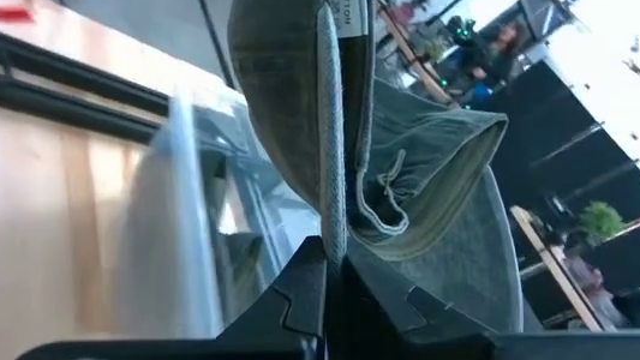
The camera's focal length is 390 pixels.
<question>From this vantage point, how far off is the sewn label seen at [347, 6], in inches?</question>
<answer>~4.0 inches</answer>
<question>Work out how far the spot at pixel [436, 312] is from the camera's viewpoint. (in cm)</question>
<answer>~6.5 centimeters</answer>
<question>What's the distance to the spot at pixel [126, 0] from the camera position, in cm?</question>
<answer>~218.5 centimeters</answer>
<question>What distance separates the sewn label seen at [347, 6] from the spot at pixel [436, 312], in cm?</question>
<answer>~7.6 centimeters</answer>
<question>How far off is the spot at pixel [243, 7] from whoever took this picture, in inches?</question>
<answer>~4.4 inches</answer>
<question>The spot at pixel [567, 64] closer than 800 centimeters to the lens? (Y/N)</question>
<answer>Y</answer>
